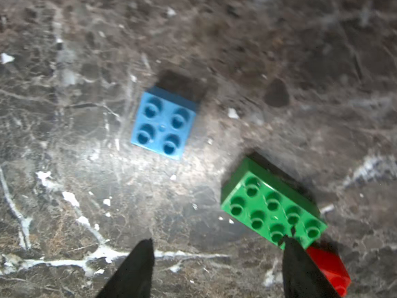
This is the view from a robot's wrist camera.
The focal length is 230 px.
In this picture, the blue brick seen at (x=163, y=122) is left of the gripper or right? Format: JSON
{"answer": "left"}
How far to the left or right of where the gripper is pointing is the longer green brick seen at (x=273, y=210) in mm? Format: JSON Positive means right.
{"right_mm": 36}
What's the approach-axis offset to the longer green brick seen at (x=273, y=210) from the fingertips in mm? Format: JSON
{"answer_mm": 44}
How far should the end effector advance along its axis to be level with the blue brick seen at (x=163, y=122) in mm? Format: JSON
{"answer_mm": 57}
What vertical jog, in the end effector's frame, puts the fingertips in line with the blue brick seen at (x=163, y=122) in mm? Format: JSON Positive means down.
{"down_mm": -26}
